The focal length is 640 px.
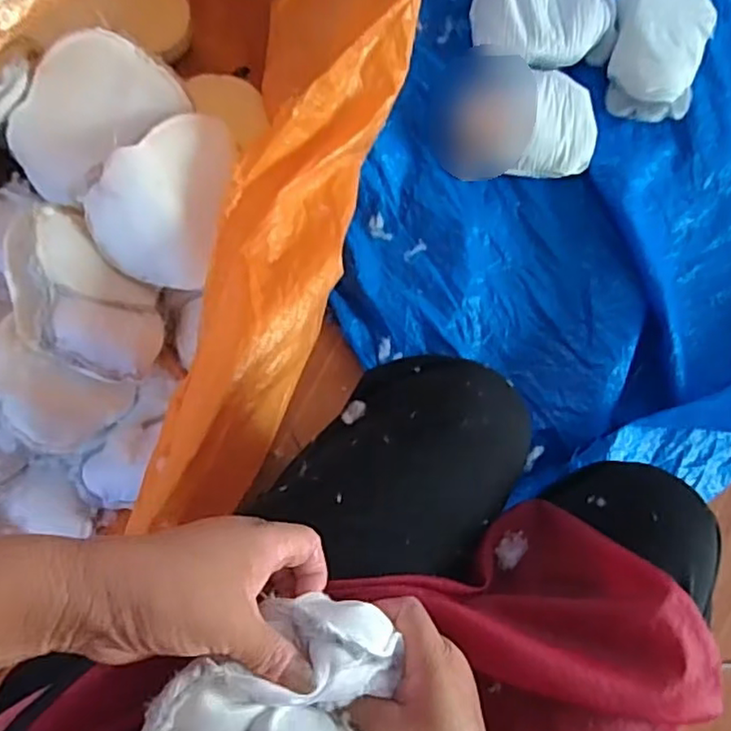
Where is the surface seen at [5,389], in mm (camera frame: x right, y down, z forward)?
(-328, 26, 626)

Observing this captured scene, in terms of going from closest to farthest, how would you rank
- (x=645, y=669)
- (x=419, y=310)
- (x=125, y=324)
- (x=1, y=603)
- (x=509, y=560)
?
(x=1, y=603), (x=645, y=669), (x=509, y=560), (x=125, y=324), (x=419, y=310)

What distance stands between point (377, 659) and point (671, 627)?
18.7cm

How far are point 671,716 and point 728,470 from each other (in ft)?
1.523

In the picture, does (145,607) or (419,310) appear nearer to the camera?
(145,607)

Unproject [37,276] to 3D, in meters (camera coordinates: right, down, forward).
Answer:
(-0.298, -0.078, 0.637)

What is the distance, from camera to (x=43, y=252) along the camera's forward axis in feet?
2.111

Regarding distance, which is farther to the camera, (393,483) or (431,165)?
(431,165)

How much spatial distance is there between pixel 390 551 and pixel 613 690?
0.159 m

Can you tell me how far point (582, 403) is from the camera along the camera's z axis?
0.728m

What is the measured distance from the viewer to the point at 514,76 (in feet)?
2.530

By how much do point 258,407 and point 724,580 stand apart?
61.9 cm

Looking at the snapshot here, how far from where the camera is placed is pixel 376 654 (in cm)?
31.5

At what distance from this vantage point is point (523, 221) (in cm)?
82.9

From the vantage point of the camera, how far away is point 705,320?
0.807 m

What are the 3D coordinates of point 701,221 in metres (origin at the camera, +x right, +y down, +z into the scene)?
(0.444, -0.187, 0.833)

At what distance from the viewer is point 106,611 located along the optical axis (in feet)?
0.891

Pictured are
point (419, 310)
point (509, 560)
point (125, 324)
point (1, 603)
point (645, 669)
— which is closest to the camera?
point (1, 603)

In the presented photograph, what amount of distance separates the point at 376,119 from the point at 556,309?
12.06 inches

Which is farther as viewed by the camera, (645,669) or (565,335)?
(565,335)

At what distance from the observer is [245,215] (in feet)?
2.152

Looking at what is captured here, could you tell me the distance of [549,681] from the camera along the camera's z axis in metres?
0.348

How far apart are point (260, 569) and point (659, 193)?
74.1cm
